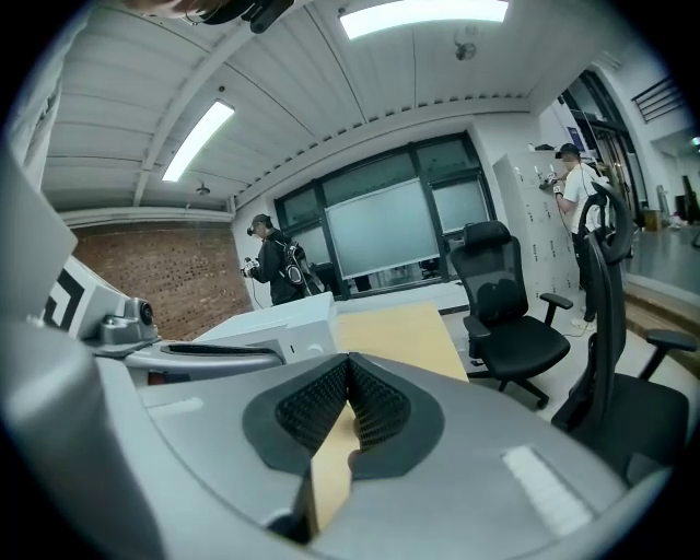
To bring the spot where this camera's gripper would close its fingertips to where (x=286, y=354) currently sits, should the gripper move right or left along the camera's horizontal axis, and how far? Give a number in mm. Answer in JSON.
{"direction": "left", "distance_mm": 154}

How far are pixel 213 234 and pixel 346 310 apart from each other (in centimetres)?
300.6

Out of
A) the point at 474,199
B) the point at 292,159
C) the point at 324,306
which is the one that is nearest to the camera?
the point at 324,306

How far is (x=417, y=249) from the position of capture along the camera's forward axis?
242.0cm

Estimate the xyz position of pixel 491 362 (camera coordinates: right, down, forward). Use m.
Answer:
(0.715, 0.441, 0.630)

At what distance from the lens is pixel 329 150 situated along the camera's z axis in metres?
2.102

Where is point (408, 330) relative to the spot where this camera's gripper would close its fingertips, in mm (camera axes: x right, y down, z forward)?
(260, 188, 572)

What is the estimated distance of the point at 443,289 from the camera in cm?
223.4

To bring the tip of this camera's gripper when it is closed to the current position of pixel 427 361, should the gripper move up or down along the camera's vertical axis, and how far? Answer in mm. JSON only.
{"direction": "down", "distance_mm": 215}

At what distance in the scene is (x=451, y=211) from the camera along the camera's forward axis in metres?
2.126

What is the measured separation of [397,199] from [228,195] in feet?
10.284

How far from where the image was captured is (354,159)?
2.319 metres

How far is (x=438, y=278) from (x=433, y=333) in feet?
6.902

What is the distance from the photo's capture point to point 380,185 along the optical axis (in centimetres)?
243.1

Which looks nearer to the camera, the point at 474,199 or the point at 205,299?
the point at 474,199

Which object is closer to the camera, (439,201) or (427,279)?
(439,201)

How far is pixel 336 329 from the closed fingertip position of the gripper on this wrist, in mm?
331

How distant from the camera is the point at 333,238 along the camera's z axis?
2.801 m

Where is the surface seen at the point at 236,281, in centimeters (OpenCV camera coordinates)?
(-238.9, 13.1, 310.9)

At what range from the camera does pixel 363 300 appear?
267.1 cm

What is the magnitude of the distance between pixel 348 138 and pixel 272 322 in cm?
262.2

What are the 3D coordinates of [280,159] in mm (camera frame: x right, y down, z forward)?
(-1102, -1846, 2205)

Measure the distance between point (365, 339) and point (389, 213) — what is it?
220.1cm

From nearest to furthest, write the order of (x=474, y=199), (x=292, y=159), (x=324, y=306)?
(x=324, y=306), (x=474, y=199), (x=292, y=159)

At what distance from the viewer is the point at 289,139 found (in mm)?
1813

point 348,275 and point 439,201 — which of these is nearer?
point 439,201

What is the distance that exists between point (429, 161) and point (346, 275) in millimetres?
2280
